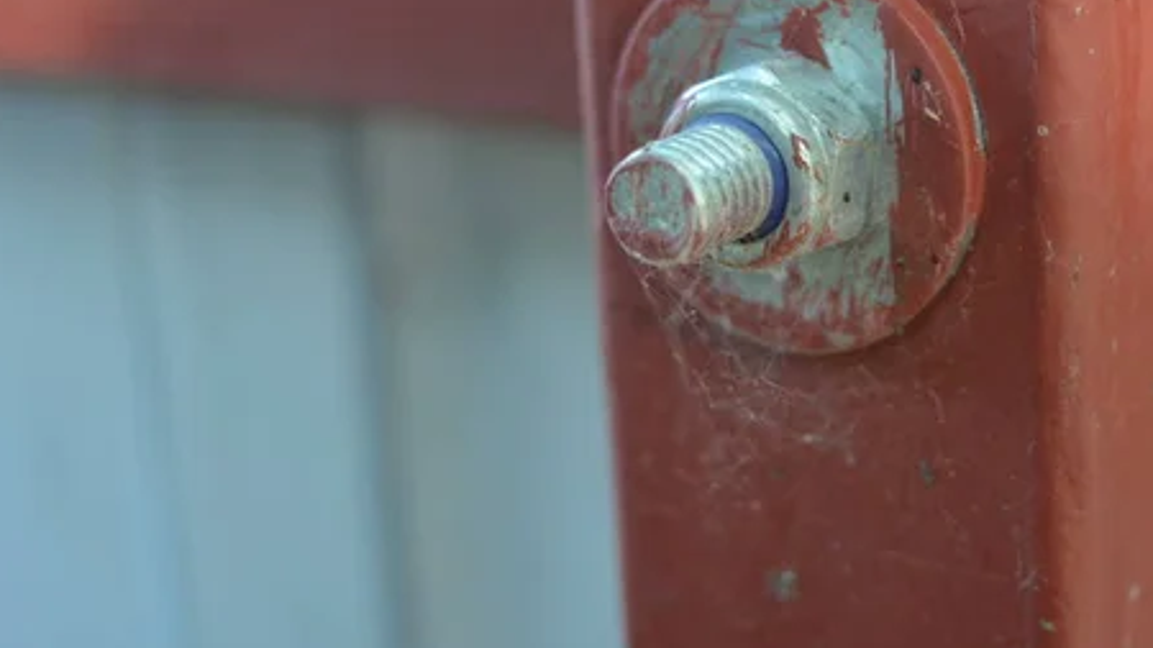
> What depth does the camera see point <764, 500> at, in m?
~0.276 m.
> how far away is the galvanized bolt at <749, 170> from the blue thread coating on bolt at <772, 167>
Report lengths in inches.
~0.1 in.
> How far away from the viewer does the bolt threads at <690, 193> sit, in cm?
~23.9 cm.
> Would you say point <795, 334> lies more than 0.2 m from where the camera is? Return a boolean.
True
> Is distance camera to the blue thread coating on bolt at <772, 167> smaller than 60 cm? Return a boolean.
True
